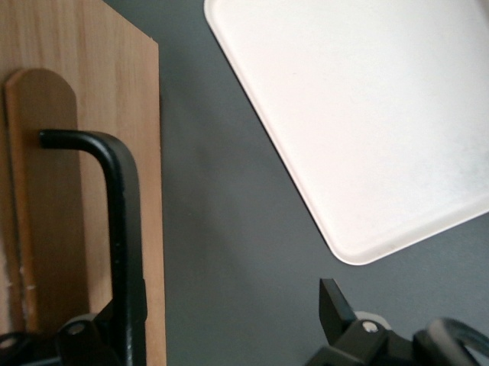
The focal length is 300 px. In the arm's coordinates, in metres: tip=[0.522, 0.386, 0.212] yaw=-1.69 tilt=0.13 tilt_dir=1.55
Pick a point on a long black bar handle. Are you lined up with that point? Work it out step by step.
Long black bar handle: at (127, 339)
Where the gripper would land: (265, 198)
Offset right in the image ~ -0.030 m
Offset up in the image ~ -0.001 m
Image right, in the arm's axes = (cos(yaw), sin(yaw)) = (cos(-1.69), sin(-1.69)) = (-0.119, -0.993)
Image up, in the arm's axes = (-sin(yaw), cos(yaw)) = (0.993, -0.119)
Move = offset right * image right + offset up * image up = -0.030 * (-0.119, -0.993) + (-0.001) * (0.993, -0.119) = (0.003, 0.030) m
Target = tip + move = (0.522, 0.386) + (0.003, 0.030) = (0.525, 0.416) m
Length of the move = sqrt(0.003**2 + 0.030**2) = 0.030 m
Lined up (within 0.02 m)? 0.030 >= 0.02, so no
